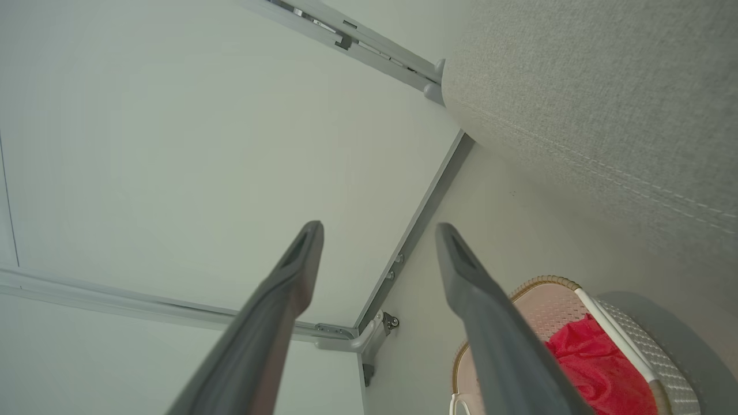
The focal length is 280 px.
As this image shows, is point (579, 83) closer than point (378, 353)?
Yes

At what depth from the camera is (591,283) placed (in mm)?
467

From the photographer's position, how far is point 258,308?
73 mm

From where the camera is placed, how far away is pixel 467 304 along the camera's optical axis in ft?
0.26

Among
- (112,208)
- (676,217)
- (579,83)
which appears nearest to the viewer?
(676,217)

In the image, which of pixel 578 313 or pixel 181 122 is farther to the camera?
pixel 181 122

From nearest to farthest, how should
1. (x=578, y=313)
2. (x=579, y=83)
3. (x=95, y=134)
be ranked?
(x=579, y=83) → (x=578, y=313) → (x=95, y=134)

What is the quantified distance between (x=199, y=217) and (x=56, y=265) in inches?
20.04

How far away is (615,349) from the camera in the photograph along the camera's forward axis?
367 millimetres

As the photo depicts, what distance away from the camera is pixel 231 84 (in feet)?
2.32

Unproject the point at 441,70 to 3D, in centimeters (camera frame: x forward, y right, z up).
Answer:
(75.2, 19.8, 36.7)

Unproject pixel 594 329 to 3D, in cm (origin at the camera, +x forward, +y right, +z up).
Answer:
(40.4, 33.3, -18.0)

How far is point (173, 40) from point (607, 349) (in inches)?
40.14

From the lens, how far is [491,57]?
314 millimetres

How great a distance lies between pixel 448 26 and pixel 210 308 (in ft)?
3.89

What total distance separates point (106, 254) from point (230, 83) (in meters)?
0.68

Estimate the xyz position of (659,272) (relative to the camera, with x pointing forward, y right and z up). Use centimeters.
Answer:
(38.5, 41.5, -9.4)

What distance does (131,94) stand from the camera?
0.68 meters

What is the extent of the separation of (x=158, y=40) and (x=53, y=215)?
2.021 feet

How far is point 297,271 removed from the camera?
87mm

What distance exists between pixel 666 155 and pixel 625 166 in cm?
2.5

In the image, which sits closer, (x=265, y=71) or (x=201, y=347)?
(x=265, y=71)

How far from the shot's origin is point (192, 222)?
0.86m
